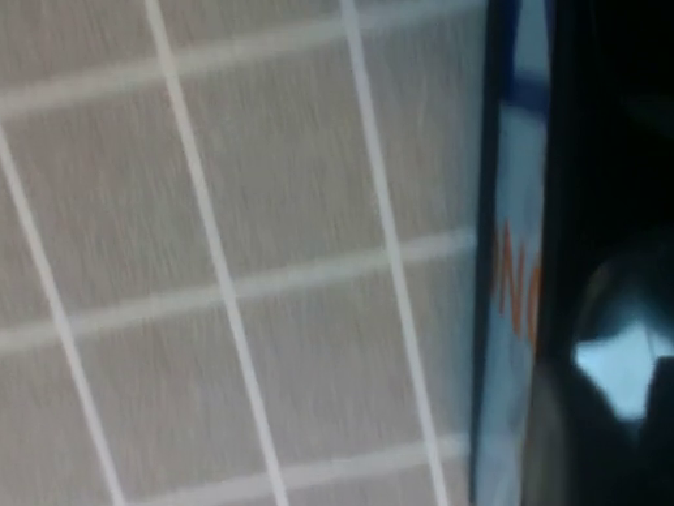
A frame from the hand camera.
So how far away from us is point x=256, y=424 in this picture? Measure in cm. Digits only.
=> 19.0
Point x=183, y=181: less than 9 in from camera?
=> yes
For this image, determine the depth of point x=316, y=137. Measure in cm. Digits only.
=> 17.4
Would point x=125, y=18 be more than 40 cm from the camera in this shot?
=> no
